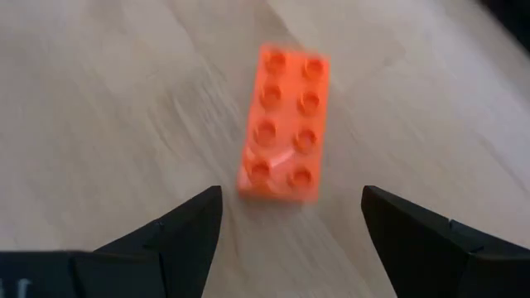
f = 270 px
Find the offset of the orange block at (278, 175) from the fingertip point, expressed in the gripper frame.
Left 0.006 m, then up 0.011 m, then back 0.003 m
